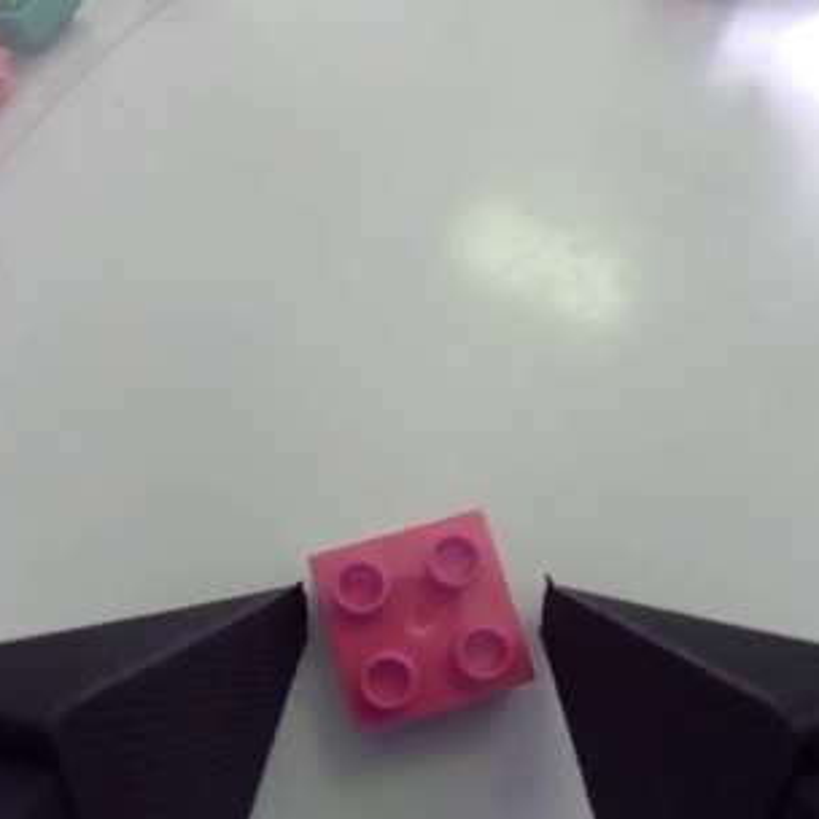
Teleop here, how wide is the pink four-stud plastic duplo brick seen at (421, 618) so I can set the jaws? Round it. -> Around 3 centimetres, I'd say.
